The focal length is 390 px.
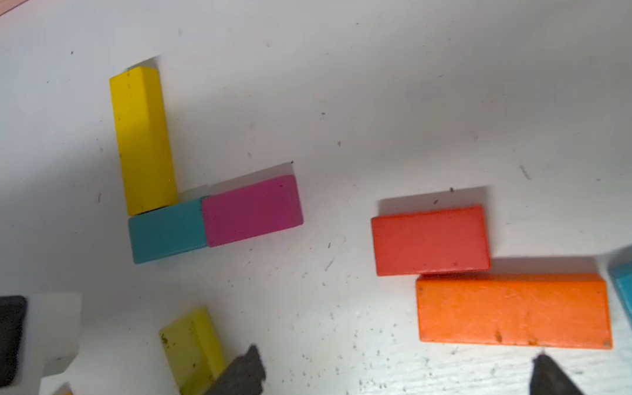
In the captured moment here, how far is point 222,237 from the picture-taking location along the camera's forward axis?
25.7 centimetres

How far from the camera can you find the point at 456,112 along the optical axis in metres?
0.203

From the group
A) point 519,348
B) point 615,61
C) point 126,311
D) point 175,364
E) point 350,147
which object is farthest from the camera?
point 126,311

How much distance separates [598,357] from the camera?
0.180 meters

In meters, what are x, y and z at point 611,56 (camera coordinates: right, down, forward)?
(0.145, -0.064, 0.167)

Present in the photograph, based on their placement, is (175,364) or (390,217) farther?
(175,364)

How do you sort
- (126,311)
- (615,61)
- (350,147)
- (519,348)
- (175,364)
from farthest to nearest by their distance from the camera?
1. (126,311)
2. (175,364)
3. (350,147)
4. (519,348)
5. (615,61)

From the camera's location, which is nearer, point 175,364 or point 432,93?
point 432,93

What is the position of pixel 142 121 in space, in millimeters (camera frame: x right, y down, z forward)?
(-112, -49, 282)

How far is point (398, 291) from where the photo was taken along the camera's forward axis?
22.4 centimetres

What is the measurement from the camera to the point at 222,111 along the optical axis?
27.1cm

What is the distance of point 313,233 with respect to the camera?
24.6 centimetres

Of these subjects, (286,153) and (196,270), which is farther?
(196,270)

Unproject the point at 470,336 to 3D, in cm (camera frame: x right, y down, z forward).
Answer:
(7.8, 6.4, 19.4)

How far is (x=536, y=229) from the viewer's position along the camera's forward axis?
0.189 meters

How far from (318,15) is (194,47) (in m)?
0.094

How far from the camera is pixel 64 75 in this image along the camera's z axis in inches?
13.21

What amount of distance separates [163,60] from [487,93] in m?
0.222

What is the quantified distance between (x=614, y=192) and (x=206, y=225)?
0.229m

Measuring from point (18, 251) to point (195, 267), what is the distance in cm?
17.1

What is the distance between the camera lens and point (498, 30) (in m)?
0.190

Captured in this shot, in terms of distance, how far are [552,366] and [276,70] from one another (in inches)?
8.47
